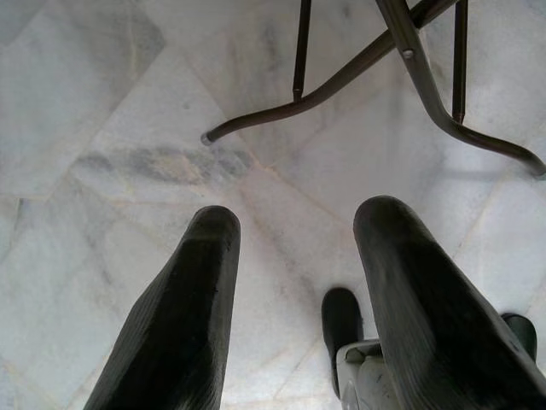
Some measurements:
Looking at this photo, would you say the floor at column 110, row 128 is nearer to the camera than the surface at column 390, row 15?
No.
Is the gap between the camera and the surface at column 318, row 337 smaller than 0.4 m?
No.
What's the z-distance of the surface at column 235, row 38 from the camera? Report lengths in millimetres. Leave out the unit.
723
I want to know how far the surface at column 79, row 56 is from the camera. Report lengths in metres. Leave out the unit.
0.796
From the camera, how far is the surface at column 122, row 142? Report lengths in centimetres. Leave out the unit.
73.1
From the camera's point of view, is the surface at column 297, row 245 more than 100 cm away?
No.
